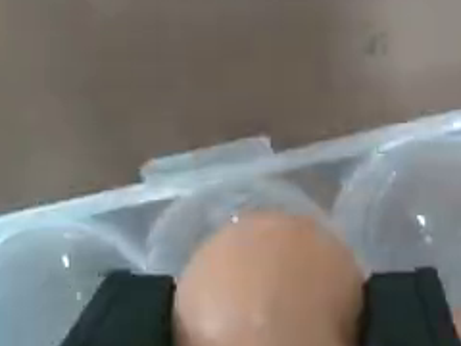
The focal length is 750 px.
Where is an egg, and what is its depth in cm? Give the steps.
Location: (269, 291)
Endpoints: (175, 321), (358, 321)
Apparent size = 358 − 175 = 183 px
Physical size ≈ 3.2 cm
Distance = focal length × physical size ÷ apparent size = 750 × 3.2 ÷ 183 = 13.1 cm
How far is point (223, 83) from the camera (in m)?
0.201
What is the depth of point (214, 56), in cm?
19.9
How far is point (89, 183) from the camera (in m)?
0.206
